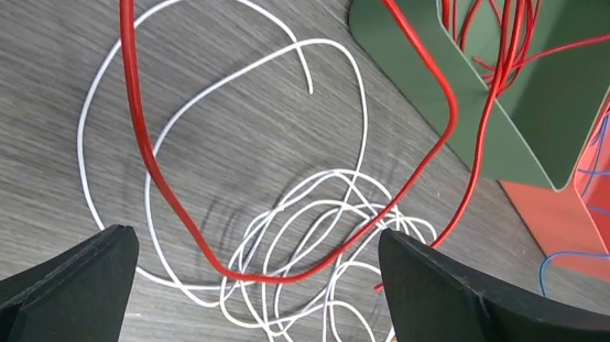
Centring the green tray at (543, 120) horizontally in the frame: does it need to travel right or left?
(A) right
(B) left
(B)
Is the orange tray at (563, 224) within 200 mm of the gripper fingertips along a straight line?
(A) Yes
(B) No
(B)
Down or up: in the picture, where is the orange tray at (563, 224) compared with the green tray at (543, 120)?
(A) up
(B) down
(B)
